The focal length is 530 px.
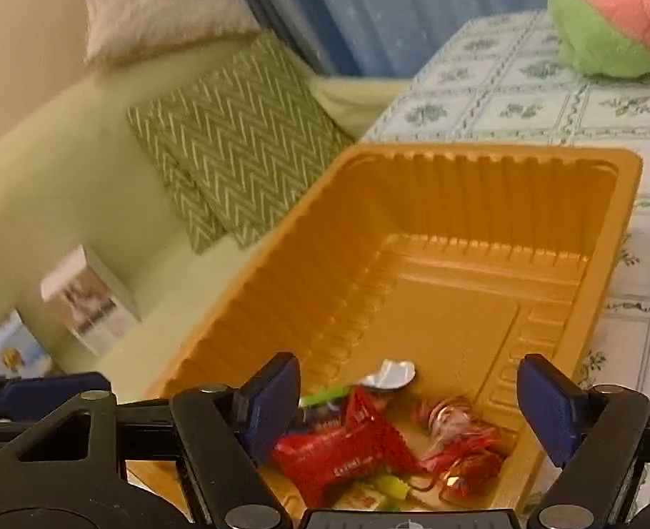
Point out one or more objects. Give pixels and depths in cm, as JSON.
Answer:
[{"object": "red packet", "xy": [339, 457], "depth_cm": 25.0}]

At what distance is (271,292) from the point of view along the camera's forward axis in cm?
34.1

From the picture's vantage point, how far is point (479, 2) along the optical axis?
35.86 inches

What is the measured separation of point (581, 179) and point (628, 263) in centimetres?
6.1

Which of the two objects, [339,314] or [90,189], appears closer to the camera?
[339,314]

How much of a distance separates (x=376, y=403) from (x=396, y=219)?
16.3 cm

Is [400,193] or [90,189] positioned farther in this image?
[90,189]

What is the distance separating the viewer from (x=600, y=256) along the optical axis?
0.223 metres

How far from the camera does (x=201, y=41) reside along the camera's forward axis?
121.7 cm

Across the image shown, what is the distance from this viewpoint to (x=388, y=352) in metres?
0.327

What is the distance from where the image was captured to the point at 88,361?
1.112 m

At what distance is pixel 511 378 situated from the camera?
0.273 m

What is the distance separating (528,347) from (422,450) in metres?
0.083

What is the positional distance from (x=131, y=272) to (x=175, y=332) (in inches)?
10.88

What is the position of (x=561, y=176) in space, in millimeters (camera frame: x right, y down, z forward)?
(139, -51, 291)

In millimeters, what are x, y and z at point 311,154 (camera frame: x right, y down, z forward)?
(-33, -252, 1220)

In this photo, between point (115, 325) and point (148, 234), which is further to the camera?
point (148, 234)

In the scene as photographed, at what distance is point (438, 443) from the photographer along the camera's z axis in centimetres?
25.4
